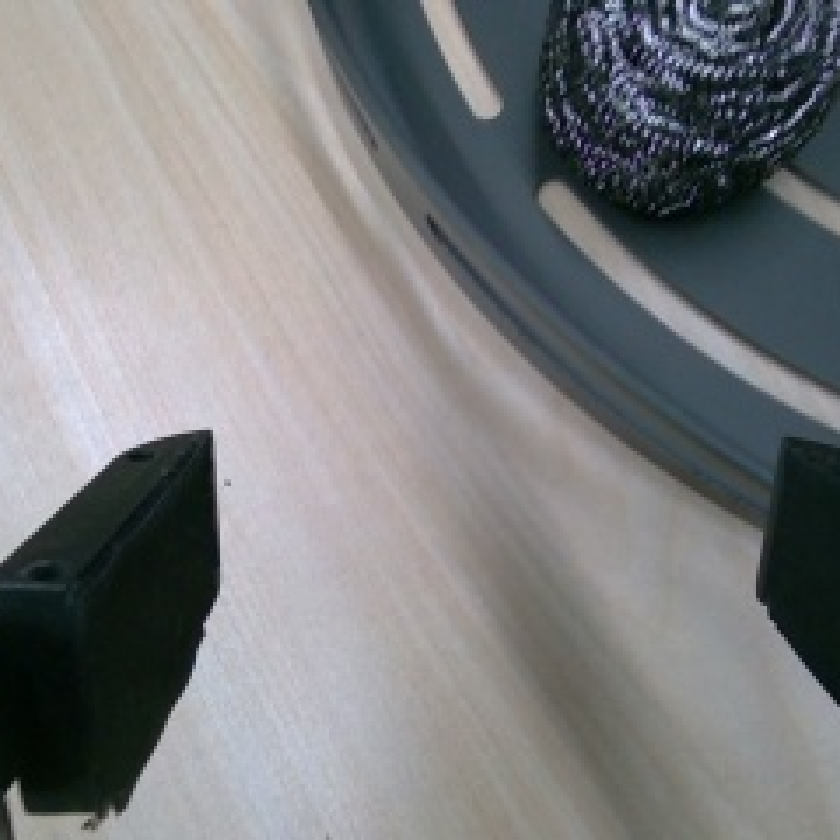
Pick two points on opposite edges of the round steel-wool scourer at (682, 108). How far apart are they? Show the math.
Physical size ≈ 5.5 cm
Opposite edges: (544, 108), (827, 108)
Size in the image = 827 - 544 = 283 px
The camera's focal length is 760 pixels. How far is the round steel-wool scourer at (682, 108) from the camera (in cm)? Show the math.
Depth = focal length × physical size / size in the image = 760 × 5.5 / 283 = 14.8 cm
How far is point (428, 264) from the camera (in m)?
0.18
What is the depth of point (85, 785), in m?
0.07
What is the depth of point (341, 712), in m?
0.17
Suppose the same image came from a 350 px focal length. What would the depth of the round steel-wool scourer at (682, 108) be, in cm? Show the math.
Depth = focal length × physical size / size in the image = 350 × 5.5 / 283 = 6.8 cm
